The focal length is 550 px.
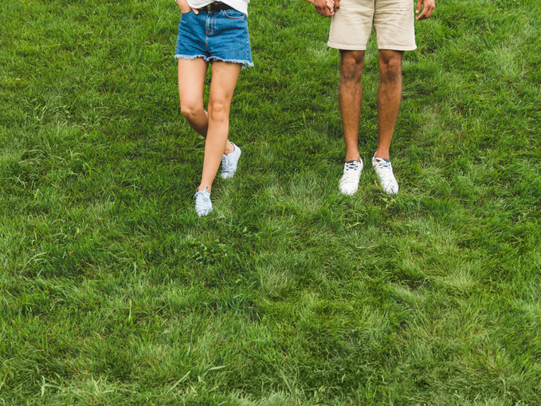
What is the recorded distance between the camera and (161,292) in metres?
3.58

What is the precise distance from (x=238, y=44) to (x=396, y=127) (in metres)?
1.77

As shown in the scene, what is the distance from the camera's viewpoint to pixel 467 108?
5.07 m

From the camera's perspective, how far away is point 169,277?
12.1ft

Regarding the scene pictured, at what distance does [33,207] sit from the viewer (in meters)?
4.17

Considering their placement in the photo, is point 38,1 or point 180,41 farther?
point 38,1

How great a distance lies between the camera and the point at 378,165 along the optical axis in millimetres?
4459

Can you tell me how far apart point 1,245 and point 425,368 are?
2.84 m

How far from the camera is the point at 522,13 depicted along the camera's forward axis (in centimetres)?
604

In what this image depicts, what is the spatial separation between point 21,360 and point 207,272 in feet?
3.88

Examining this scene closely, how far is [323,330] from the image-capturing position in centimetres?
334

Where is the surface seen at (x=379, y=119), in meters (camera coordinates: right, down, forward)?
(0.89, -0.68, 4.46)

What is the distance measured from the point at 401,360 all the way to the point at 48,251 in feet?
7.85

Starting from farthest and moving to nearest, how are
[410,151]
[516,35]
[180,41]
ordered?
[516,35] → [410,151] → [180,41]

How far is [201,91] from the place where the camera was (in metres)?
4.01

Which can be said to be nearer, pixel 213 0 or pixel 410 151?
pixel 213 0

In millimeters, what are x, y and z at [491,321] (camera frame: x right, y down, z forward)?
(1351, 727, 3329)

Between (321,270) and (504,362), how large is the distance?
1280 millimetres

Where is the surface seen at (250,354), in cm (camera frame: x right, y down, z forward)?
(-11, 87, 321)

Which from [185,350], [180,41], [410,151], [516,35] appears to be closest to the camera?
[185,350]

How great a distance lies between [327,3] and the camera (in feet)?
13.2

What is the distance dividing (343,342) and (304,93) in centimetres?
280

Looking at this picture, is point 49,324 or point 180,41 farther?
point 180,41
